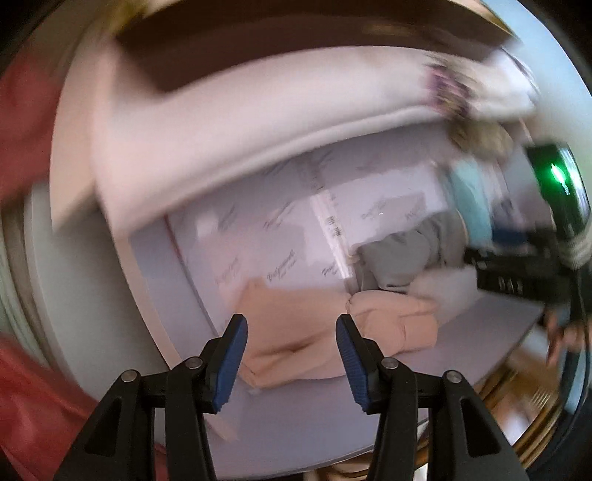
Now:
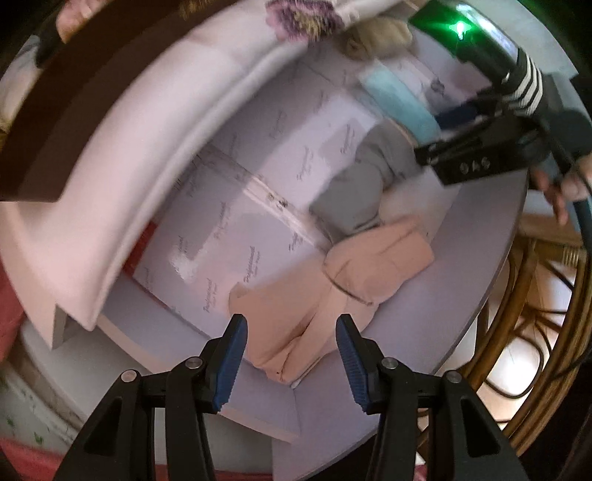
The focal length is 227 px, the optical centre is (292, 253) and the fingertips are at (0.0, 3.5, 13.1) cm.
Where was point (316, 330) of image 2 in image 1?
[310, 355]
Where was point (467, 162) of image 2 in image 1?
[505, 278]
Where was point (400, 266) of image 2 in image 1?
[408, 336]
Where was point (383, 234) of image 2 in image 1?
[408, 302]
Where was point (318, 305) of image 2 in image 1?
[324, 334]
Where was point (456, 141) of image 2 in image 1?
[503, 258]
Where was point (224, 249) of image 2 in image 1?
[265, 239]
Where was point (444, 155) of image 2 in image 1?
[491, 264]
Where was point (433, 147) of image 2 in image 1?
[484, 252]
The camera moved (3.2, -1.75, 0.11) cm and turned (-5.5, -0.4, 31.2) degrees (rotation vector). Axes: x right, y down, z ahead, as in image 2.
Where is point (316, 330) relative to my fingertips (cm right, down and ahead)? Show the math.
Same point in image 1: (310, 355)
Lens distortion: too large to triangulate
Depth by eye ~ 19.5 cm
Right of the camera ~ 2.1 cm
Down from the camera ~ 6.9 cm
Offset = (right, down, depth) - fingertips = (2.1, 6.9, 19.5) - (0.0, 3.5, 13.1) = (2.1, 3.4, 6.4) cm
Would the fingertips close on that exact spot? no
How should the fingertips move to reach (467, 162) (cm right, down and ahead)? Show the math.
Same point in image 1: (505, 278)
Lens distortion: too large to triangulate
Depth by eye ~ 11.3 cm
Right of the camera ~ 12.1 cm
Down from the camera ~ -6.3 cm
Offset = (right, down, depth) - fingertips = (12.1, -6.3, 11.3) - (0.0, 3.5, 13.1) = (12.1, -9.8, -1.8) cm
Would the fingertips close on that exact spot? no
